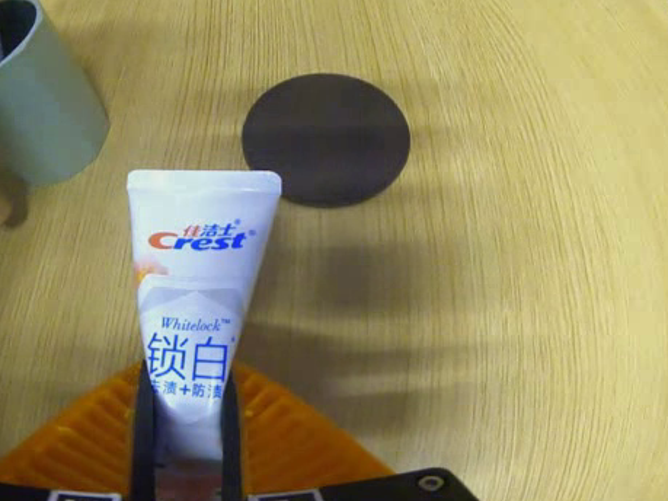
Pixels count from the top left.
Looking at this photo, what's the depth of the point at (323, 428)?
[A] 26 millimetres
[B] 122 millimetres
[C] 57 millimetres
B
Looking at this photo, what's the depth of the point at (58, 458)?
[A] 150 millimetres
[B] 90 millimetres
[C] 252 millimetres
B
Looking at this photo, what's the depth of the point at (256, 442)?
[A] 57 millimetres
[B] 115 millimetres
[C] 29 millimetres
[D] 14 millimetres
B
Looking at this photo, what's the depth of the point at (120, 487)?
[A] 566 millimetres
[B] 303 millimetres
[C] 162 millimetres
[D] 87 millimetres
D
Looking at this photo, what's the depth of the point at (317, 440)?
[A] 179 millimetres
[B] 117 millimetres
B
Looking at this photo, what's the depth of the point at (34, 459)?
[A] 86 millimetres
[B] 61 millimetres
A
